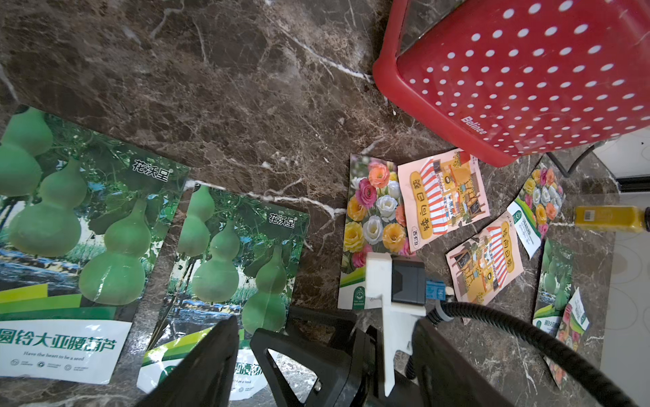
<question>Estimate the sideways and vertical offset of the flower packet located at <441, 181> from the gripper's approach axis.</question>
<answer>Right by 0.176 m, then down by 0.037 m</answer>
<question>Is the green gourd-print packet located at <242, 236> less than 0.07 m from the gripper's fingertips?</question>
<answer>No</answer>
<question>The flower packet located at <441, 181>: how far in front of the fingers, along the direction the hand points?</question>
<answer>~0.251 m</answer>
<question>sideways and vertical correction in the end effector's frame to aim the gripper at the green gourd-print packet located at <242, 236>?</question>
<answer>Left by 0.078 m, then down by 0.040 m</answer>
